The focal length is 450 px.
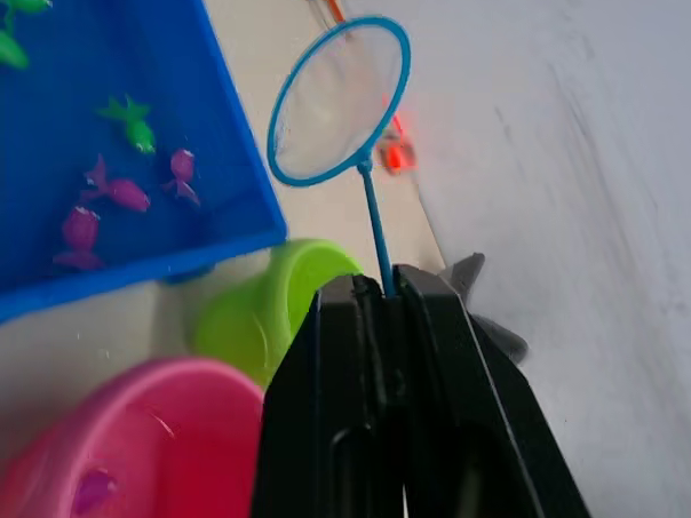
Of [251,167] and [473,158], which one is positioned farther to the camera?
[473,158]

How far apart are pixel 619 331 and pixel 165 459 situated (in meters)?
0.63

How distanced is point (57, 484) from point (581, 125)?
0.66 metres

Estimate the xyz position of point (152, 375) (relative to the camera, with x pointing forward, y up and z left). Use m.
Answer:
(0.168, -0.044, 0.073)

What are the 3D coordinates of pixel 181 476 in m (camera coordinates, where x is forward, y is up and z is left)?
(0.222, -0.108, 0.082)

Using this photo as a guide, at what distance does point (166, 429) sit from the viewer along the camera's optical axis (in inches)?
8.57

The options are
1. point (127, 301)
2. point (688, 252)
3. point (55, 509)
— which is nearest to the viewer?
point (55, 509)

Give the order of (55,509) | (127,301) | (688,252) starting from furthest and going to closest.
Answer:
1. (688,252)
2. (127,301)
3. (55,509)

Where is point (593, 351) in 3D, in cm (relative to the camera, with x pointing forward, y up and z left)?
(65.3, -13.6, -36.4)

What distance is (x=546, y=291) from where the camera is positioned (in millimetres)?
660

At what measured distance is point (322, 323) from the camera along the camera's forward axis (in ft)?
0.23

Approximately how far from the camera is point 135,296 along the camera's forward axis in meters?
0.26

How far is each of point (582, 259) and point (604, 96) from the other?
219 mm

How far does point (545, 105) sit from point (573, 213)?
0.15 metres

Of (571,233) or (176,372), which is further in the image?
(571,233)

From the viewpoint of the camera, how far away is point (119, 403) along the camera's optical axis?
15.5cm

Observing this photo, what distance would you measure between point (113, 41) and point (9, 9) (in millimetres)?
57

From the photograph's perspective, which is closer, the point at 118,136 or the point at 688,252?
the point at 118,136

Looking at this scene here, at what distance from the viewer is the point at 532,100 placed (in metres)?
0.61

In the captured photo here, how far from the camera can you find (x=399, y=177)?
661 millimetres

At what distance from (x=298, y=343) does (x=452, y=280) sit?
1.930 feet

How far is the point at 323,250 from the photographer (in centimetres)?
27.0

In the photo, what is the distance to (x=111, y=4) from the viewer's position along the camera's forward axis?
301mm
